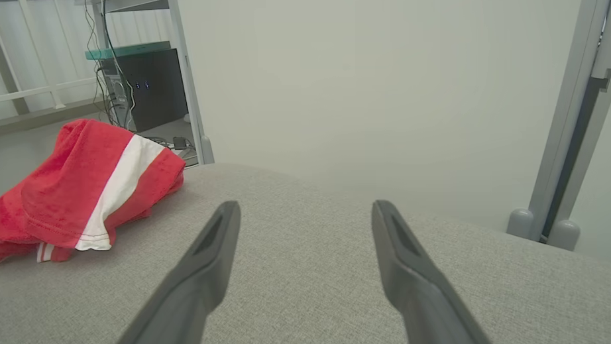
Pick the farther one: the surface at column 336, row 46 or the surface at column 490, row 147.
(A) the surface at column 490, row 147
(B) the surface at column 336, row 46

B

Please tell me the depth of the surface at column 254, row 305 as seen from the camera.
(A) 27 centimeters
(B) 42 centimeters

A

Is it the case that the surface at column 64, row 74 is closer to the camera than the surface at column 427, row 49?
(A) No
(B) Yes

A

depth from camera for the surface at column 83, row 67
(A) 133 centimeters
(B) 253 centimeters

B

